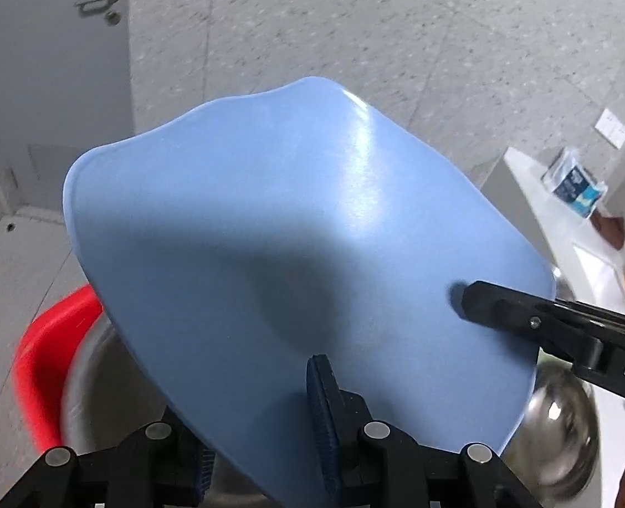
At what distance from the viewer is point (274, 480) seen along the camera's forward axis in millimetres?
86

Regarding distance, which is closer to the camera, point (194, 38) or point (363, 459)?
point (363, 459)

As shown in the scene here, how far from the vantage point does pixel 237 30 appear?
531mm

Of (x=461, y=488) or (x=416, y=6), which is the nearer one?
(x=461, y=488)

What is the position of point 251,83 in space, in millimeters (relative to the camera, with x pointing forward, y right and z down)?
(619, -112, -341)

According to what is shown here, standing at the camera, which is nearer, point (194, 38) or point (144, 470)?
point (144, 470)

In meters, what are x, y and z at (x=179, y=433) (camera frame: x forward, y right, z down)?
(0.080, -0.035, 0.049)

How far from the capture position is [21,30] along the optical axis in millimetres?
497

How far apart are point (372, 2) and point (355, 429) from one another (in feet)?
2.04

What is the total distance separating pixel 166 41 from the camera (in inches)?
21.47

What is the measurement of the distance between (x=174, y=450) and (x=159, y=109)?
0.77 meters

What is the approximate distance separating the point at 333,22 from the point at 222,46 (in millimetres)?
215

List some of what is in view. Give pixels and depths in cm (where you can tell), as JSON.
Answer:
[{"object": "large steel bowl", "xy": [108, 389]}, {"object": "red basin", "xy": [52, 367]}, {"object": "light blue plate", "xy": [295, 268]}, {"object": "grey door", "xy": [41, 29], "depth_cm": 50.9}]

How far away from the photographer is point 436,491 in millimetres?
67

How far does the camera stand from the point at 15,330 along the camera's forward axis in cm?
103.2

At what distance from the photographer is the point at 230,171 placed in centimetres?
15.6

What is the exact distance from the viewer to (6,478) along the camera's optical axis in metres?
0.67

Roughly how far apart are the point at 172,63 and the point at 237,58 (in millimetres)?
141
